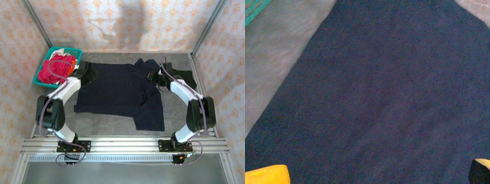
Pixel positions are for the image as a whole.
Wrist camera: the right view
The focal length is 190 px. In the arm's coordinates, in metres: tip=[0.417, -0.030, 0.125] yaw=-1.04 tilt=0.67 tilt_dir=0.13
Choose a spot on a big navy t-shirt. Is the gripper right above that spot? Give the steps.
Big navy t-shirt: pixel (393, 103)
Spot straight below the gripper: (348, 148)
Offset right in the picture ≈ 0.050 m
Offset up in the picture ≈ 0.047 m
Picture right, in the arm's axes = (cos(yaw), sin(yaw)) = (cos(-1.04), sin(-1.04)) = (0.506, -0.862)
Picture up, in the arm's axes = (-sin(yaw), cos(yaw)) = (0.862, 0.506)
Move = offset right * picture right + offset up * picture up = 0.050 * (0.506, -0.862) + 0.047 * (0.862, 0.506) = (0.066, -0.019) m
New position = tip + move = (0.417, -0.030) + (0.066, -0.019) = (0.483, -0.049) m
Length of the move = sqrt(0.066^2 + (-0.019)^2) = 0.069 m
Lined up (within 0.02 m)? 0.069 >= 0.02, so no
